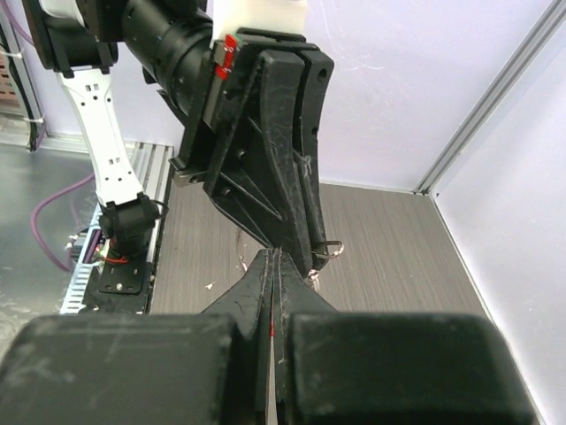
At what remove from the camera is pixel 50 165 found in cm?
75.1

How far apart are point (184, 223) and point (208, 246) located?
0.251 ft

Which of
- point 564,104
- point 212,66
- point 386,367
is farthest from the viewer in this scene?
point 564,104

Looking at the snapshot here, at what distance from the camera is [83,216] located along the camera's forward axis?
2.254 ft

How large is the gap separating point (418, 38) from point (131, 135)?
686mm

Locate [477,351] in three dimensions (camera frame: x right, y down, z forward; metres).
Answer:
(0.019, 0.013, 0.032)

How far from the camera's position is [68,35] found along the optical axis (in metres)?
0.42

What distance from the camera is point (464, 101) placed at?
826mm

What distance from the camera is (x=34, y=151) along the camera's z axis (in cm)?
76.5

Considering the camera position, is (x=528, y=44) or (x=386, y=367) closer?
(x=386, y=367)

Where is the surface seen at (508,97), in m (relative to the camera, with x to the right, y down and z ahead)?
(0.524, -0.269, 0.779)

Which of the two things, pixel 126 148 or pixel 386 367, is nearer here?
pixel 386 367

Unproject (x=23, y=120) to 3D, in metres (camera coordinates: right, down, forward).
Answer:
(-0.599, -0.225, 0.807)

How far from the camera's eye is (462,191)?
0.89 meters

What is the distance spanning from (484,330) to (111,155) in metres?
0.56

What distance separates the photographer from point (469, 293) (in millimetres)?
789

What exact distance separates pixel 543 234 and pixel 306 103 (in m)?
0.71

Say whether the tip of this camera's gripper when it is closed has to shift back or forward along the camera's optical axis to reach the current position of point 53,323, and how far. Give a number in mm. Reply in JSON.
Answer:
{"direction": "back", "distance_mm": 115}

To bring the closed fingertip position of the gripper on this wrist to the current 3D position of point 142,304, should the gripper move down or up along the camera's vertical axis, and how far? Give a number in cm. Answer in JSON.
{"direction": "down", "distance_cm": 13.3}

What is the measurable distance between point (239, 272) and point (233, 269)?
0.044 ft

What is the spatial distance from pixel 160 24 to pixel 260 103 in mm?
103

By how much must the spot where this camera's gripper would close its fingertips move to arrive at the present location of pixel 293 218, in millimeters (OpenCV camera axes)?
(11, -17, 46)

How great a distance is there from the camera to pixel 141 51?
231 mm

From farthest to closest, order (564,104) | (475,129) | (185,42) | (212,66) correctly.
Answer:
(475,129)
(564,104)
(185,42)
(212,66)

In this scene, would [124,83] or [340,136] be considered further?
[340,136]

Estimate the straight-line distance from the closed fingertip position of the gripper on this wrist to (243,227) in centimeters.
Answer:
7.4

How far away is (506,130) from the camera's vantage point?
2.553ft
